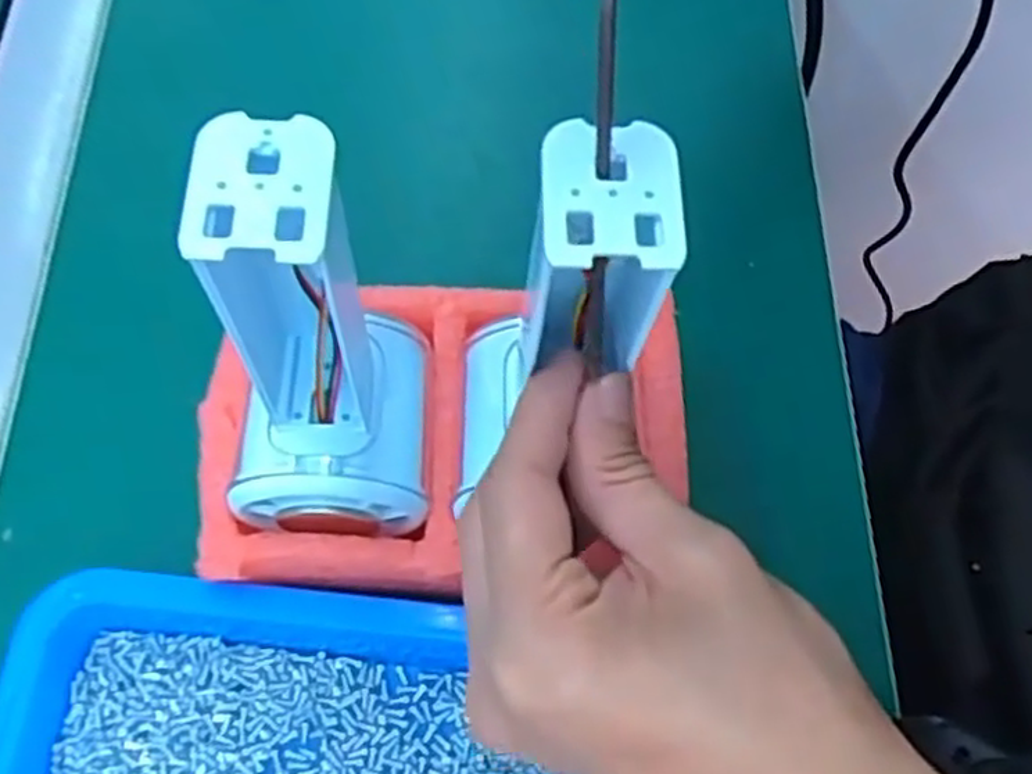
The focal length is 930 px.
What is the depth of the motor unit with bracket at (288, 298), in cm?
22.6
